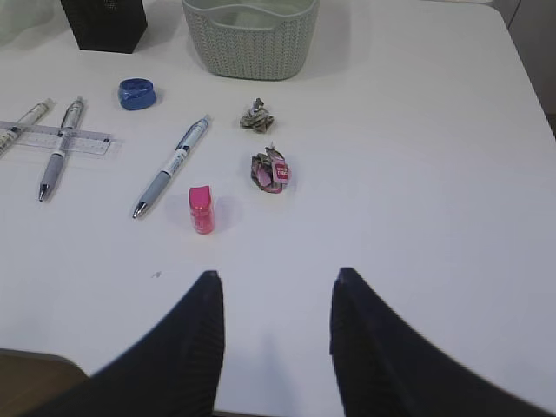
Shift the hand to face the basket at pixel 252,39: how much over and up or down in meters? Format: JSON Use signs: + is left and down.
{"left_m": 0.018, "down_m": -0.031}

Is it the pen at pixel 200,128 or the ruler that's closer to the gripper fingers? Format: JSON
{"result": "pen"}

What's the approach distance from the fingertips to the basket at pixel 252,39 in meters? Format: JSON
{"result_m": 0.401}

